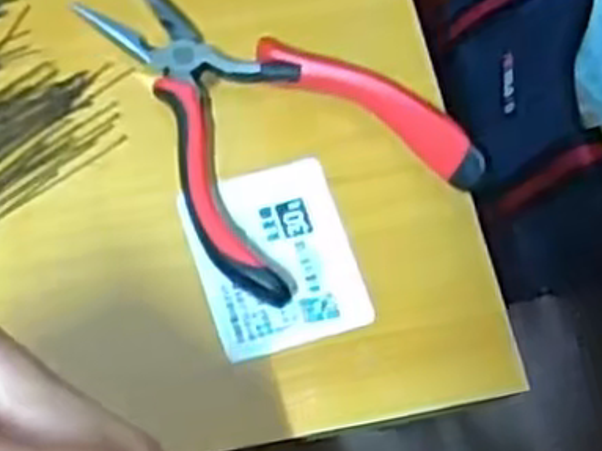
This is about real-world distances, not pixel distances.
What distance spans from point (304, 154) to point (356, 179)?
0.75 inches

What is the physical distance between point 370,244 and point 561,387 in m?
0.531

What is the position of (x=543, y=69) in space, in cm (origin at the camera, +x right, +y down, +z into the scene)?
(15.4, -9.9, 71.7)

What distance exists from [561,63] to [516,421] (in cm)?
28.7

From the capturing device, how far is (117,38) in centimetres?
35.9

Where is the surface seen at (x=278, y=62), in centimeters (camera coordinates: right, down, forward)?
(-0.8, -5.3, 35.5)

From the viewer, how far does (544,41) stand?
720 millimetres

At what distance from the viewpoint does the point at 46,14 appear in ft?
1.190

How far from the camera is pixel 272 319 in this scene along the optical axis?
0.334 meters

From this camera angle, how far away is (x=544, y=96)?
2.343 ft

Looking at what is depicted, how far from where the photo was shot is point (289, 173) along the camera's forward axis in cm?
35.3

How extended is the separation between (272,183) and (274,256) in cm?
2.6

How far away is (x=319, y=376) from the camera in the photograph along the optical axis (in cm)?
33.1

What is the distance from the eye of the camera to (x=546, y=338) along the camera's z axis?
84.2 cm

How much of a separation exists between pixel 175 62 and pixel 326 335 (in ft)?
0.340

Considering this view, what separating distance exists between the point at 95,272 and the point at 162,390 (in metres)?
0.044

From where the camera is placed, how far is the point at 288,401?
0.327 m

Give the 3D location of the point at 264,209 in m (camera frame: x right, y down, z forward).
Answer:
(-0.013, -0.005, 0.348)
